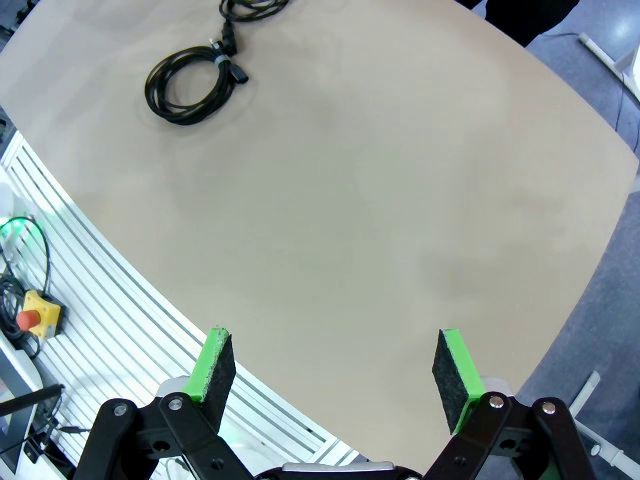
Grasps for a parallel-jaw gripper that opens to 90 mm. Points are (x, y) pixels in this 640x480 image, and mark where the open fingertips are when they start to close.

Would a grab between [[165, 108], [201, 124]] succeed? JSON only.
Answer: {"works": false, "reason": "finger_hits_object"}

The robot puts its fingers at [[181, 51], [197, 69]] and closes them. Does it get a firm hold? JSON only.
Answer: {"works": true}

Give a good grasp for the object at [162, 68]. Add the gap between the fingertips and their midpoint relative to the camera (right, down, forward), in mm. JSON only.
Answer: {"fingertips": [[209, 78], [243, 56]], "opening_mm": 57, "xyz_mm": [-131, -248, 448]}

